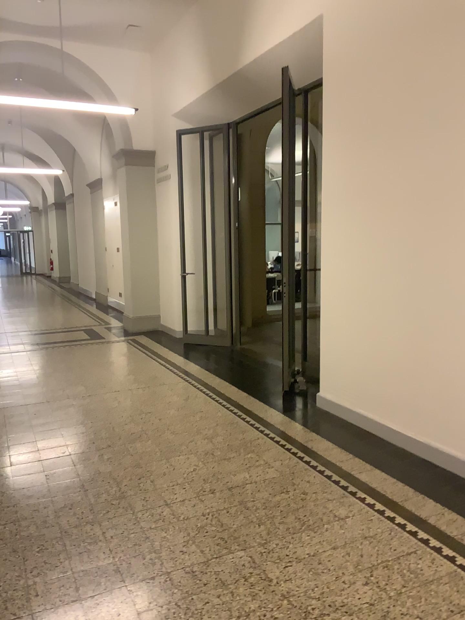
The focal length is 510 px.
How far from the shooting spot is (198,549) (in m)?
2.55

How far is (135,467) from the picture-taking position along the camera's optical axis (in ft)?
11.4

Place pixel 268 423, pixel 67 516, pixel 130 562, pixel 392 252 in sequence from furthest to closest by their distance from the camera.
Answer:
pixel 268 423, pixel 392 252, pixel 67 516, pixel 130 562

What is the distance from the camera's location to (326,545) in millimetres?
2572

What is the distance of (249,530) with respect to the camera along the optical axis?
8.90ft

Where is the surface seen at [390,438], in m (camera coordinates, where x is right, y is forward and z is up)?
(1.19, 3.87, -1.02)

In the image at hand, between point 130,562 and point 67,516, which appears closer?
point 130,562

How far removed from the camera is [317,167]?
457 cm

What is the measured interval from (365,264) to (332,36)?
1.89 meters

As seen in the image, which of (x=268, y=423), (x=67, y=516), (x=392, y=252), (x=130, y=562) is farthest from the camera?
(x=268, y=423)

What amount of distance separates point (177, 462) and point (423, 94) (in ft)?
9.75

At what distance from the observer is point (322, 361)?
4.64 m

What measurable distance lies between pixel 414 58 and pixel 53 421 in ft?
12.8

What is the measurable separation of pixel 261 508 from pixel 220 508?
0.77 feet

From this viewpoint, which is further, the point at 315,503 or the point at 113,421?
the point at 113,421

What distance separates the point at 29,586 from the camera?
2.30 meters

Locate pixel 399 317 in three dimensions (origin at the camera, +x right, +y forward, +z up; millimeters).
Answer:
(1228, 3758, -103)

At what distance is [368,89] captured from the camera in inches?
152

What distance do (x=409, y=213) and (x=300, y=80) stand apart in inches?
71.8

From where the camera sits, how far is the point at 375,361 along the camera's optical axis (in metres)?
4.03

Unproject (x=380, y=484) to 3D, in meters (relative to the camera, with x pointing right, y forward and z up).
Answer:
(0.92, 3.19, -1.12)

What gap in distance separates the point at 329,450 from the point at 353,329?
104 centimetres

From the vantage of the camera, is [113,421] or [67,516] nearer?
[67,516]
